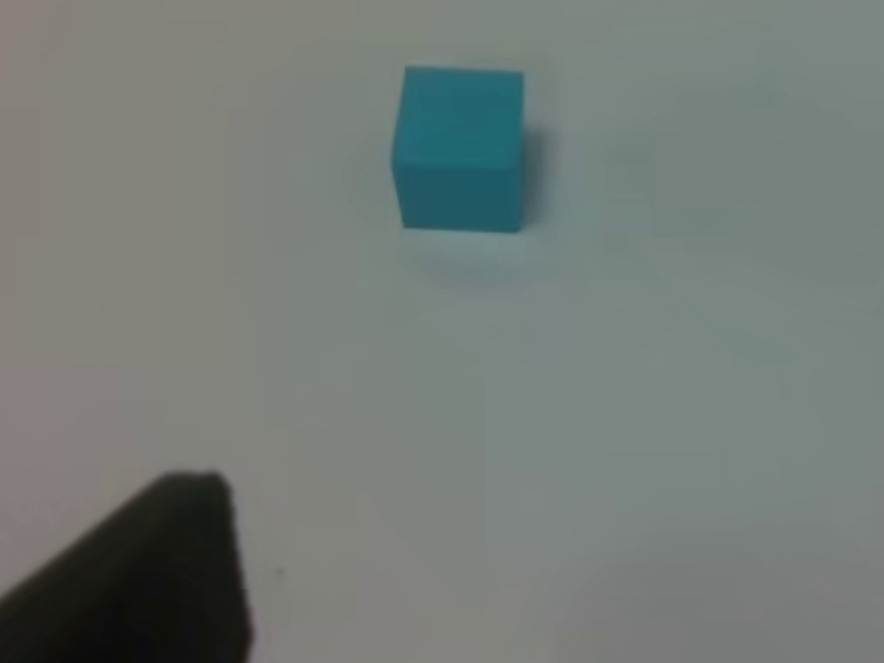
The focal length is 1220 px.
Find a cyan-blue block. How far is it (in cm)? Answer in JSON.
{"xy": [460, 125], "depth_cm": 39.7}
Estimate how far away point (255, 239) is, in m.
0.41
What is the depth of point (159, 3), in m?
0.48
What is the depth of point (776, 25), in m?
0.49
